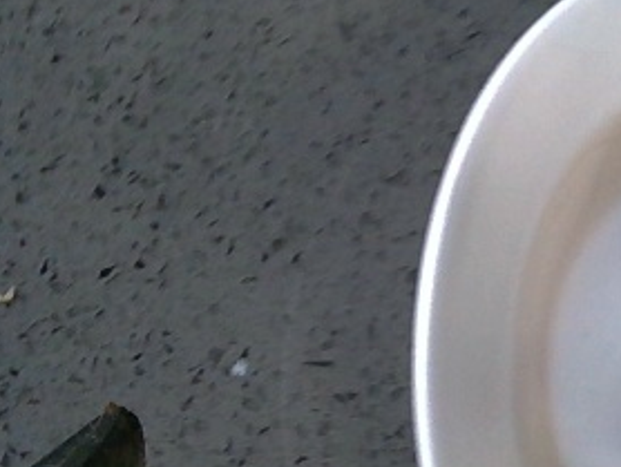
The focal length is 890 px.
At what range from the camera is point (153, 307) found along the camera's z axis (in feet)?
0.536

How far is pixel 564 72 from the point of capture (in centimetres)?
17.3

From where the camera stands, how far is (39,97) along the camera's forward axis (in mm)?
164

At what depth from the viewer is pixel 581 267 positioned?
19.6 cm

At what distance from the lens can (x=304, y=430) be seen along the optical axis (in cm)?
16.8

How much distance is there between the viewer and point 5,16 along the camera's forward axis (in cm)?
16.6

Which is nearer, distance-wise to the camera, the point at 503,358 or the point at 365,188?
the point at 503,358

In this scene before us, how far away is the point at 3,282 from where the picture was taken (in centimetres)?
15.5

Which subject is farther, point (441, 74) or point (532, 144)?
point (441, 74)

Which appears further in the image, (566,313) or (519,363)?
(566,313)

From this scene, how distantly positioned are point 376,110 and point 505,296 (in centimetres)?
5.1

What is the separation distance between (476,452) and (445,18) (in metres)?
0.100

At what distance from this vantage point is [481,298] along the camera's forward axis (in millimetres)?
159

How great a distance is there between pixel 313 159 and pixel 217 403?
5.2cm

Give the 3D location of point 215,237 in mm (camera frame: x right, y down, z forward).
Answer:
(-17, 1, 170)

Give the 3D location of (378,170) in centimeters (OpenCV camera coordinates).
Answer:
(1.4, -1.3, 18.7)

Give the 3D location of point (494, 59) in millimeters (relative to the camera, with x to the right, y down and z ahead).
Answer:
(43, -40, 205)

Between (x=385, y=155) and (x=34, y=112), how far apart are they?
0.069 m

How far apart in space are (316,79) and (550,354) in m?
0.077

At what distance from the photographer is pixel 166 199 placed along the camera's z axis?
0.169 meters
